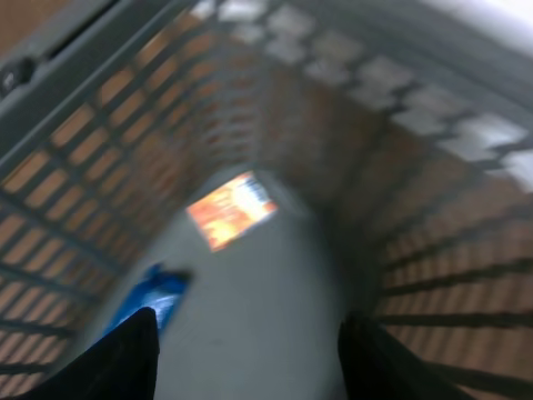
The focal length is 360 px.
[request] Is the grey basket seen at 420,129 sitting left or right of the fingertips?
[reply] right
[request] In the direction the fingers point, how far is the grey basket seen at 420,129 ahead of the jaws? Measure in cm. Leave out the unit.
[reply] 16.1
